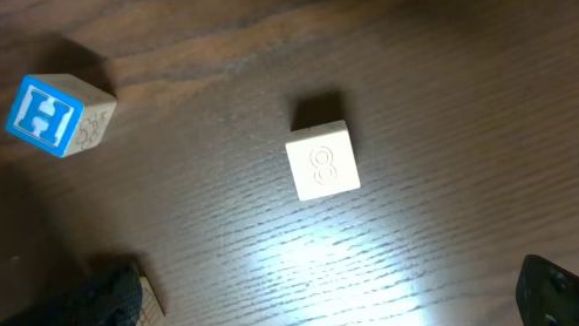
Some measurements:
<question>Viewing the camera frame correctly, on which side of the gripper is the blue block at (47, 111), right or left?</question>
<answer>Left.</answer>
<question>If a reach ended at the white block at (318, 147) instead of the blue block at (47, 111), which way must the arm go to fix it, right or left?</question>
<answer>Left.</answer>
